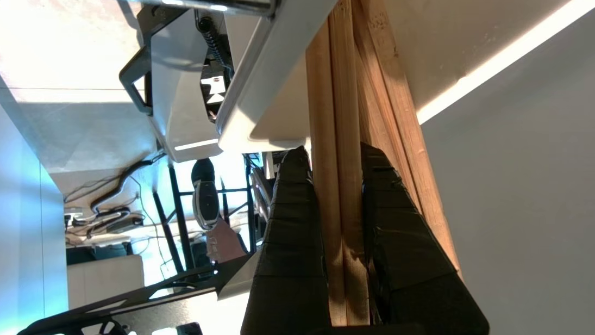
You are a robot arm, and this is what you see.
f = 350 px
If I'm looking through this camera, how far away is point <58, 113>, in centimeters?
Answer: 100.8 centimeters.
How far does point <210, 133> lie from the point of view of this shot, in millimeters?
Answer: 829 millimeters.
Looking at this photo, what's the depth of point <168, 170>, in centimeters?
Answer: 151.5 centimeters.
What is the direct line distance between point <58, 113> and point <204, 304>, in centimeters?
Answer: 88.7 centimeters.
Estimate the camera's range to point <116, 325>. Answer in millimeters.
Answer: 395 millimeters.
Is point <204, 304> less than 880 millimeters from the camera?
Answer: Yes.
